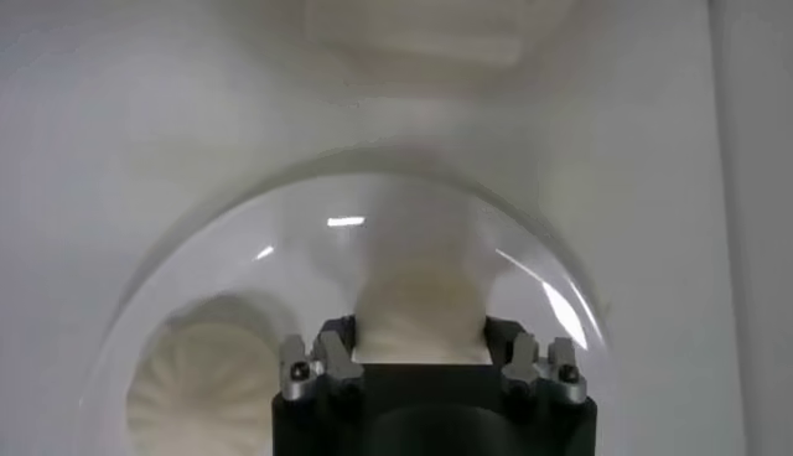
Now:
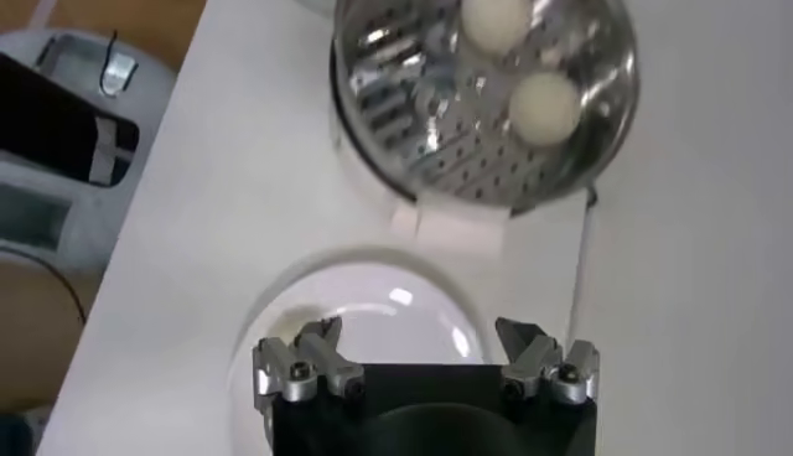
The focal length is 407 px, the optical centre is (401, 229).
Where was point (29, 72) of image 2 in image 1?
out of view
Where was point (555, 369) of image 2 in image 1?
on the gripper
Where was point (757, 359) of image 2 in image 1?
out of view
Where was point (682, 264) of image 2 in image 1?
out of view
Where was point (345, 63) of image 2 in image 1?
out of view
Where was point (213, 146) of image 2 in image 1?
out of view
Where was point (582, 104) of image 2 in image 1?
out of view
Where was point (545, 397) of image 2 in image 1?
on the gripper
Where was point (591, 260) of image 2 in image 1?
[739, 93]
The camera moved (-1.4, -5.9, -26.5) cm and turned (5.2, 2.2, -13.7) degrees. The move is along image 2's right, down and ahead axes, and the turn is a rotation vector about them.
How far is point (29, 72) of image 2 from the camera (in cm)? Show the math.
Match in image 1: out of view, so can't triangulate
Estimated depth ≈ 74.6 cm
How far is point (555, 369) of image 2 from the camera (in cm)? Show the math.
Match in image 1: it moves with the camera, so can't triangulate
Estimated depth ≈ 15.7 cm
